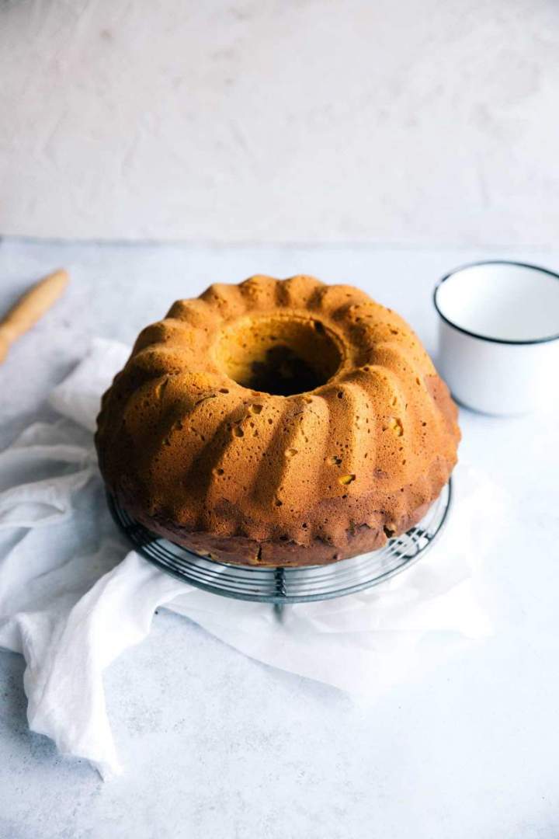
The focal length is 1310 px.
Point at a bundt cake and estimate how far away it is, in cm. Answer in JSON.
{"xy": [276, 425], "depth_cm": 82.6}
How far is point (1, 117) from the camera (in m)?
1.196
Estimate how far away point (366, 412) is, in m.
0.843
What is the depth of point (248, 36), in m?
1.168
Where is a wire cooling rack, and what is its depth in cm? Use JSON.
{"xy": [286, 576], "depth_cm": 87.5}
